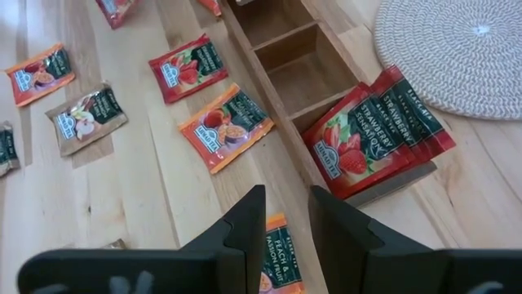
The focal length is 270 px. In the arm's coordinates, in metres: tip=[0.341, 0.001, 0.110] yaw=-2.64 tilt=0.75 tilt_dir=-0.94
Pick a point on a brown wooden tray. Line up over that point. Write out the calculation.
Brown wooden tray: pixel (296, 57)
Spot straight below the gripper: (292, 226)
Offset right in the image ≈ 0.012 m
Offset up in the image ≈ 0.166 m
Image right, in the arm's axes = (cos(yaw), sin(yaw)) = (cos(-2.64), sin(-2.64)) = (-0.877, -0.481)
Image up, in the arm's axes = (-sin(yaw), cos(yaw)) = (0.481, -0.877)
Move = offset right × image right + offset up × image up = 0.012 × (-0.877, -0.481) + 0.166 × (0.481, -0.877) = (0.069, -0.151) m
Target = tip + move = (0.341, 0.001) + (0.069, -0.151) = (0.410, -0.150) m
Length of the move = √(0.069² + (-0.151)²) = 0.166 m
Lined up before the move (within 0.02 m)? 0.166 ≥ 0.02, so no
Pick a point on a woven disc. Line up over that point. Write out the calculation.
Woven disc: pixel (450, 40)
Spot straight below the gripper: (292, 226)
Offset right in the image ≈ 0.166 m
Offset up in the image ≈ 0.176 m
Image right, in the arm's axes = (cos(yaw), sin(yaw)) = (cos(-2.64), sin(-2.64)) = (-0.877, -0.481)
Image up, in the arm's axes = (-sin(yaw), cos(yaw)) = (0.481, -0.877)
Move = offset right × image right + offset up × image up = 0.166 × (-0.877, -0.481) + 0.176 × (0.481, -0.877) = (-0.061, -0.234) m
Target = tip + move = (0.341, 0.001) + (-0.061, -0.234) = (0.280, -0.233) m
Length of the move = √((-0.061)² + (-0.234)²) = 0.242 m
Lined up before the move (within 0.02 m)? 0.242 ≥ 0.02, so no
